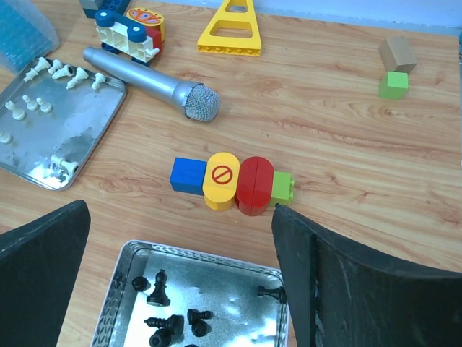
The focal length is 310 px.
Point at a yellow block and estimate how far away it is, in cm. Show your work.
Location: (223, 163)
Opposite edges: (216, 209), (224, 153)
Apparent size = √((224 - 216)² + (209 - 153)²) = 57 px
Actual size ≈ 6.7 cm
Depth = focal length · actual size / apparent size = 310 · 6.7 / 57 = 36.4 cm
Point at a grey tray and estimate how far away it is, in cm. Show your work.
Location: (61, 133)
Opposite edges: (12, 172), (68, 77)
Apparent size = √((68 - 12)² + (172 - 77)²) = 110 px
Actual size ≈ 16.9 cm
Depth = focal length · actual size / apparent size = 310 · 16.9 / 110 = 47.6 cm
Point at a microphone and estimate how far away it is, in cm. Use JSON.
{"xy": [187, 94], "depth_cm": 38.9}
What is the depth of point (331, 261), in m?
0.09
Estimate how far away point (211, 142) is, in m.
0.41
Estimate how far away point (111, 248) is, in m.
0.37
